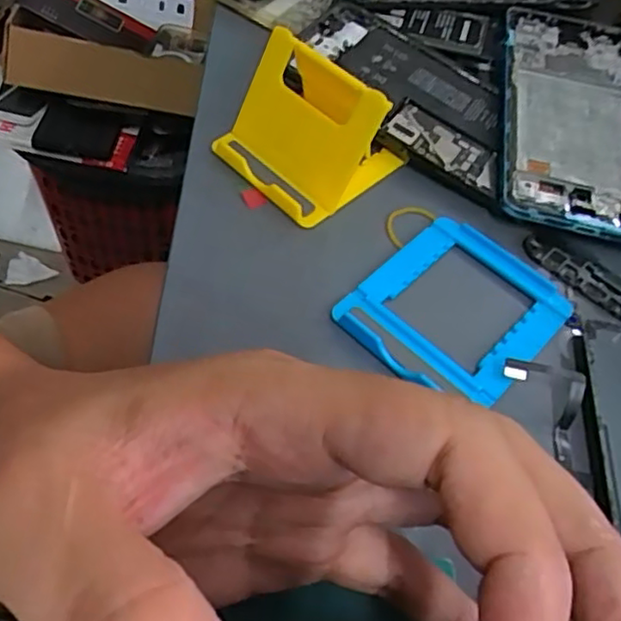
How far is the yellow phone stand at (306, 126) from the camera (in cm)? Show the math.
Endpoints: (257, 67), (402, 166)
Actual size: about 8.2 cm
Apparent size = sqrt((402 - 257)^2 + (166 - 67)^2) = 176 px
Focal length: about 660 px
Distance = focal length * actual size / apparent size = 660 * 8.2 / 176 = 30.7 cm
